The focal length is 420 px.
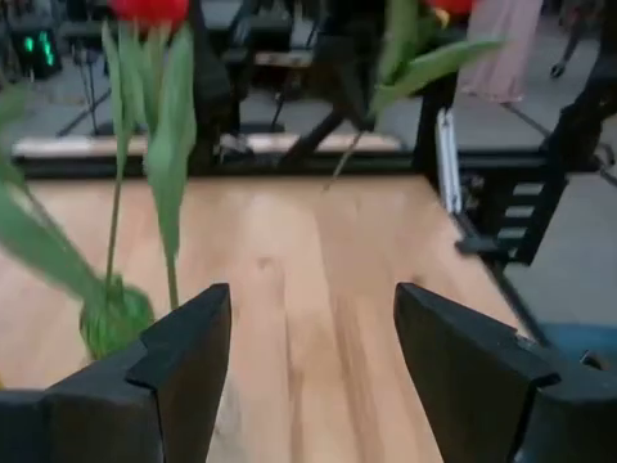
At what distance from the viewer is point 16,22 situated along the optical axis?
412.2cm

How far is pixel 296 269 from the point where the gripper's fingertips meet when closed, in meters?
0.382

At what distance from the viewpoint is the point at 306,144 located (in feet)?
2.162

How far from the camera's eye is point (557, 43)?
18.340 feet

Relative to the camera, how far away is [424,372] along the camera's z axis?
9.1cm

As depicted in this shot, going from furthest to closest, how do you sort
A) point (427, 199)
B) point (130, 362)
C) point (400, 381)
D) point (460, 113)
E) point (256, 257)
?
point (460, 113) > point (427, 199) > point (256, 257) > point (400, 381) > point (130, 362)

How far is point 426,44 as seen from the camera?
0.361 meters

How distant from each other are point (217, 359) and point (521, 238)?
782 mm

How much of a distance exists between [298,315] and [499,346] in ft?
1.197

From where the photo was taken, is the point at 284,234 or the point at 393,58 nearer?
the point at 393,58

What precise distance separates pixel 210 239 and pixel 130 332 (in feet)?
0.678

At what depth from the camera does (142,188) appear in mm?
642

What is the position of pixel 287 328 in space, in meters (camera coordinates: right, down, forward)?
(-0.022, 0.097, 0.414)

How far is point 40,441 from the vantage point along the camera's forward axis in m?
0.033

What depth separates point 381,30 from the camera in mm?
353

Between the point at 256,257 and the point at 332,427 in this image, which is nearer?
the point at 332,427

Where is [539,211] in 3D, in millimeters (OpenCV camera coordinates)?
(391, -34, 740)

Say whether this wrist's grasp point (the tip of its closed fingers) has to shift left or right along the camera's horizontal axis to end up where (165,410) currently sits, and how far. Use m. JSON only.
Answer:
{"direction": "left", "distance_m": 0.022}

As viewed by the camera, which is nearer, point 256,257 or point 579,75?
point 256,257

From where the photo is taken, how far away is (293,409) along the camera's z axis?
340 mm

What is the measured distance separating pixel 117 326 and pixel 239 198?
31.9 cm

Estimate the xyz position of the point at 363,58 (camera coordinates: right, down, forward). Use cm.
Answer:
(4.5, -14.4, 35.2)

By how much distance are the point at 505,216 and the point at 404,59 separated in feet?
1.581

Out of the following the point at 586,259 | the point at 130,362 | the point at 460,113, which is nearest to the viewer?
the point at 130,362

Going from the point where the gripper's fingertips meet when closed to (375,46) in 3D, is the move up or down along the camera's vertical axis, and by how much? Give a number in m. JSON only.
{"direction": "up", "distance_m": 0.173}

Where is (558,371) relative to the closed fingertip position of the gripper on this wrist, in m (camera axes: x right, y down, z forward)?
(0.036, 0.001, -0.045)

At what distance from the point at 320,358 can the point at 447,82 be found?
17.53 inches
